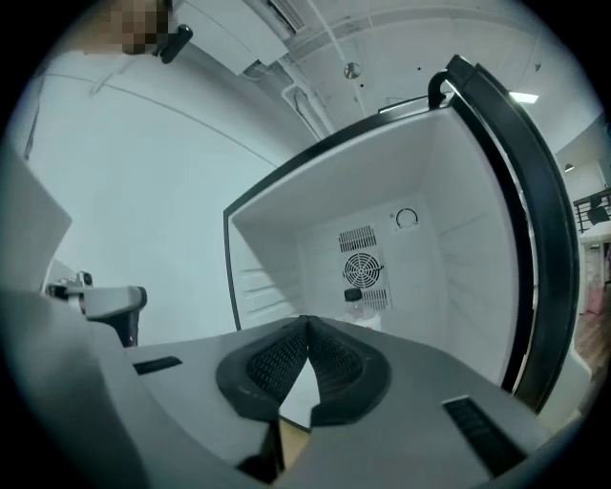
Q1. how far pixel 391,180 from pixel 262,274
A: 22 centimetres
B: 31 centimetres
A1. B

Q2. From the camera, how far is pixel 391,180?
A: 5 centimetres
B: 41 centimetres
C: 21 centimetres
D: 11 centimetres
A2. C

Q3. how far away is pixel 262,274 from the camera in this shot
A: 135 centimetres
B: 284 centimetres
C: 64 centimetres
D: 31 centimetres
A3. D

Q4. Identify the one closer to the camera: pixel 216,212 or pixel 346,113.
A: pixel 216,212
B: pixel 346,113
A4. A

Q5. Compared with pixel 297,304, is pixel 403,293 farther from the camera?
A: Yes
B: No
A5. B

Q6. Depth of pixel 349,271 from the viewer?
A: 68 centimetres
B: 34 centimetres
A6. B

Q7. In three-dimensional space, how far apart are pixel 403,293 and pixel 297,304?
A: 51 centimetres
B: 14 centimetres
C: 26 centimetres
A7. C

